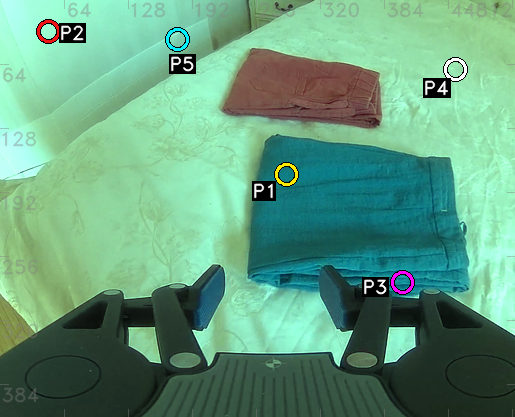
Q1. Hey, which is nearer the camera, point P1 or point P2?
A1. Point P1.

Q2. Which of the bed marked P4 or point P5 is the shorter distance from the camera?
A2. The bed marked P4.

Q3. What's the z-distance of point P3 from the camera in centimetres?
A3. Approx. 33.9 cm.

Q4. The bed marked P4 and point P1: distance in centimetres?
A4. Approx. 67.9 cm.

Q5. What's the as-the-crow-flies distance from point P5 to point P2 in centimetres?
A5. Approx. 68.5 cm.

